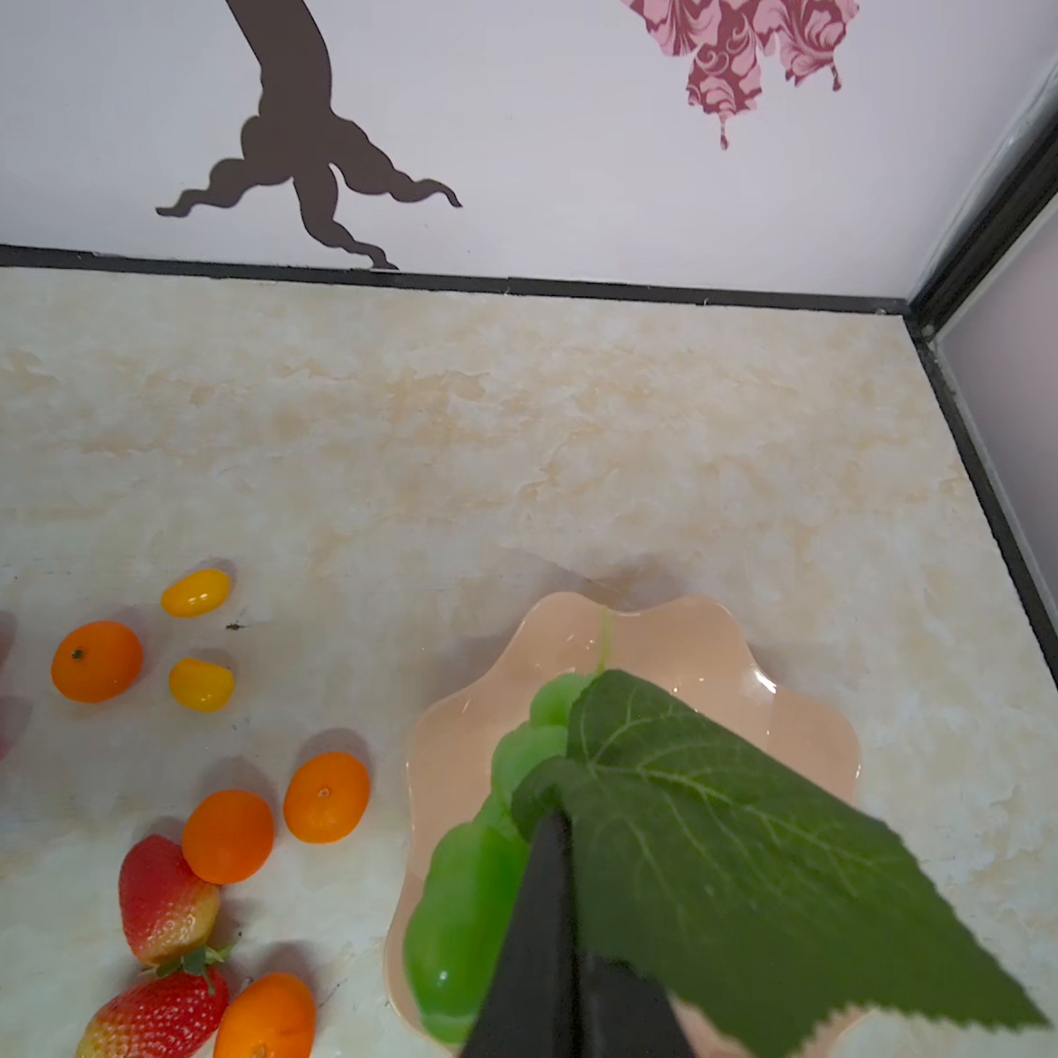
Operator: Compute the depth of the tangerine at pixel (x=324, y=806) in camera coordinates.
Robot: 0.319 meters
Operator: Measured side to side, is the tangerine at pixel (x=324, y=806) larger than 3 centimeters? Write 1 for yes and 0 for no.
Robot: 1
